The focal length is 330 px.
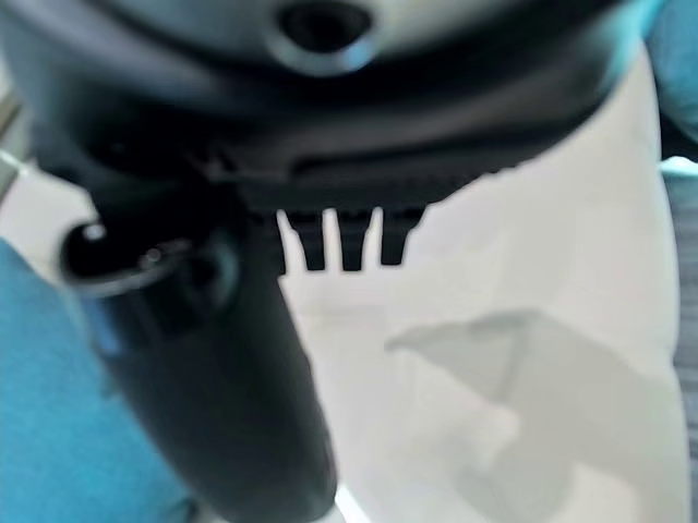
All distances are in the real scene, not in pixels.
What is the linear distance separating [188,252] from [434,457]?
0.276m

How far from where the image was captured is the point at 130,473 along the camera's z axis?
0.303 metres

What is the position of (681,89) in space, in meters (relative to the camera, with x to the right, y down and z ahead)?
(0.353, -0.193, 0.341)

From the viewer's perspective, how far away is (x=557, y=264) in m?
0.264

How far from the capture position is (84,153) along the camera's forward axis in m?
0.052

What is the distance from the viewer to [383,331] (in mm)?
343

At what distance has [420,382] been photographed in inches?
11.66

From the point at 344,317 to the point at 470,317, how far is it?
0.149 m

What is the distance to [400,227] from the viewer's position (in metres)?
0.115

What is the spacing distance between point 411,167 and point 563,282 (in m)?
0.253

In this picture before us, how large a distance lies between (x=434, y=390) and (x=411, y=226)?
21.6cm

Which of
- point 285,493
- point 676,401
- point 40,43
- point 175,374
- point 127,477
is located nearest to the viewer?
point 40,43

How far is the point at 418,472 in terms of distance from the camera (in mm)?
270

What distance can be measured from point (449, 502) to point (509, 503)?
0.044m

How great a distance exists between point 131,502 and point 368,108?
398 mm

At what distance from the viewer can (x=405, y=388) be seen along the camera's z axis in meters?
0.304

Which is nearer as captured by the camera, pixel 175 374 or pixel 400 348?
pixel 175 374

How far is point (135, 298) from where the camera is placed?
0.057m

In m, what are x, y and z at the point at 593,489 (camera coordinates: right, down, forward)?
(0.155, 0.138, 0.205)

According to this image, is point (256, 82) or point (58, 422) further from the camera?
point (58, 422)

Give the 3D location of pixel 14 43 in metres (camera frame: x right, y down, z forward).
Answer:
(-0.042, -0.029, 0.040)

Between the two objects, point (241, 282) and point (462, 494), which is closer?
point (241, 282)

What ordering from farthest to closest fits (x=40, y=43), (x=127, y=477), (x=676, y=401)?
1. (x=127, y=477)
2. (x=676, y=401)
3. (x=40, y=43)
